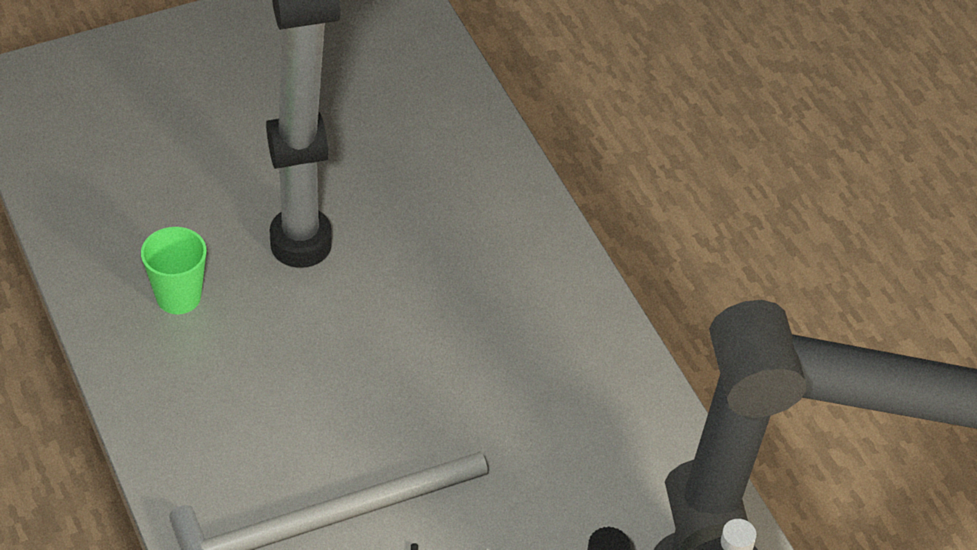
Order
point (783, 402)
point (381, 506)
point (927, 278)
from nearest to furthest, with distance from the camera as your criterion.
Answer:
point (783, 402)
point (381, 506)
point (927, 278)

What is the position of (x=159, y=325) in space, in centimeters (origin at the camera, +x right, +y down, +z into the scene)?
(-37.6, 5.7, 244.2)

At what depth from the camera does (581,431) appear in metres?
2.37

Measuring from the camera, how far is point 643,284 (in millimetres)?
3371

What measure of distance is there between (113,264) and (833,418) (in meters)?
1.22

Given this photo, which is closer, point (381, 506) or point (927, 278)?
point (381, 506)

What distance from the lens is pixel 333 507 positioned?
89.15 inches

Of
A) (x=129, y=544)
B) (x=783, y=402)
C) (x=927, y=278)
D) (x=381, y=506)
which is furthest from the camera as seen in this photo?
(x=927, y=278)

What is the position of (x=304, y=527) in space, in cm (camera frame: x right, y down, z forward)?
(-19.4, 26.6, 225.6)

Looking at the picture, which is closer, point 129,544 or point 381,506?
point 381,506

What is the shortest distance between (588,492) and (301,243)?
0.46 meters

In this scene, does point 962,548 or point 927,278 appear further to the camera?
point 927,278

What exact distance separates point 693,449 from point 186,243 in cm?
62.0

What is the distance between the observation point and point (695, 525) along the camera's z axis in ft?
6.88

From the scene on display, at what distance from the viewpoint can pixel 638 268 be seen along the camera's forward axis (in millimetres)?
3391

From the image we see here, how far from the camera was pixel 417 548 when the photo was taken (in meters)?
2.26

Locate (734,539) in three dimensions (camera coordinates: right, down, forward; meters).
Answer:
(0.221, 0.238, 1.921)

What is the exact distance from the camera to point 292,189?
2418 millimetres

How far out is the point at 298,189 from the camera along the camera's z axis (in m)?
2.42

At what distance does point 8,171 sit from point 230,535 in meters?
0.61

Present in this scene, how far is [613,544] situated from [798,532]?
2.975 feet

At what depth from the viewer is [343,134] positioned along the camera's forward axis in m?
2.64

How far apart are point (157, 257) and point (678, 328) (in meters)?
1.11
